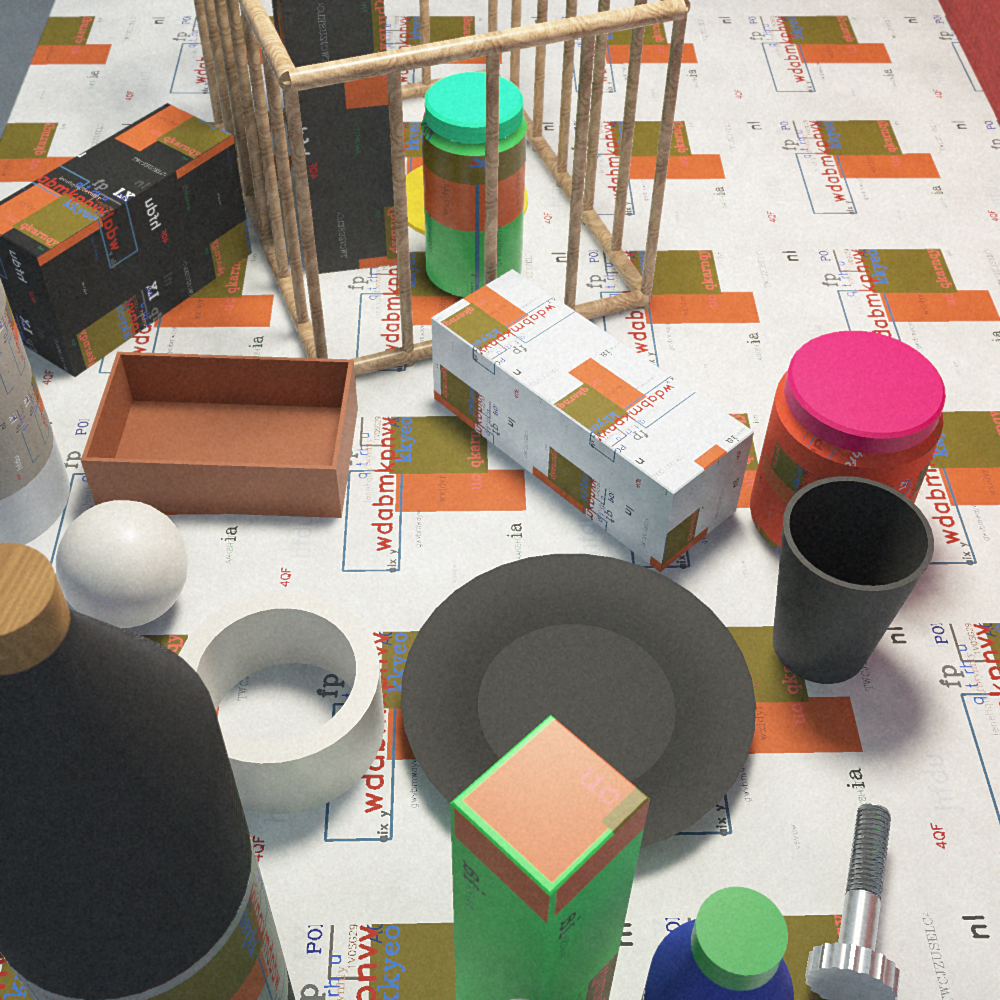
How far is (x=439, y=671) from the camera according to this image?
66.8 cm

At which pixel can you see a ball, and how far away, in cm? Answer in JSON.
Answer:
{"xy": [122, 563], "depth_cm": 65.2}

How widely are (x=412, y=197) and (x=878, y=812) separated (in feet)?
1.815

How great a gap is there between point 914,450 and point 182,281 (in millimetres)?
479

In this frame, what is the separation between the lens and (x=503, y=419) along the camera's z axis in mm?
766

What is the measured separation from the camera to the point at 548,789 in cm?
41.9

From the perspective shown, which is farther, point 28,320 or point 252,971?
point 28,320

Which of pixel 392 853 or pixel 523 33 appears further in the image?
pixel 523 33

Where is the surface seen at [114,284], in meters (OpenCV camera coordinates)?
(-0.239, -0.134, 0.813)

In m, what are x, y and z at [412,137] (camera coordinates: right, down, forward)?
(-0.067, -0.278, 1.005)

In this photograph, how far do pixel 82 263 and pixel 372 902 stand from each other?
0.420m

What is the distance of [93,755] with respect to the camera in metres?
0.348

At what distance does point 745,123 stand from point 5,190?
1.840 ft

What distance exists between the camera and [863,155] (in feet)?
3.273

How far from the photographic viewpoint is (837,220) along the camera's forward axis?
0.943m

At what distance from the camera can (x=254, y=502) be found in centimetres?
74.3

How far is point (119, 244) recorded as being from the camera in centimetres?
80.1

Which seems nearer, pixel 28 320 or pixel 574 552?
pixel 574 552
